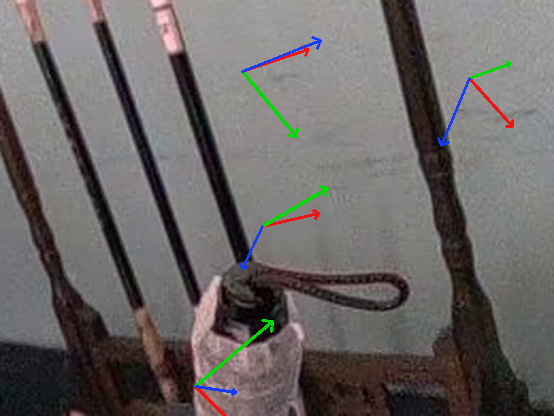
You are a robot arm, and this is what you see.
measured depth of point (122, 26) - 555 mm.
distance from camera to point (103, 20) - 387 mm.
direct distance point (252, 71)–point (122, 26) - 104 mm.
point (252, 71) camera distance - 517 mm.
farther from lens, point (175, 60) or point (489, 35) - Point (489, 35).
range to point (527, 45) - 422 mm.
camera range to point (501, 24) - 424 mm.
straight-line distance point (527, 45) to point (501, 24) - 16 mm.
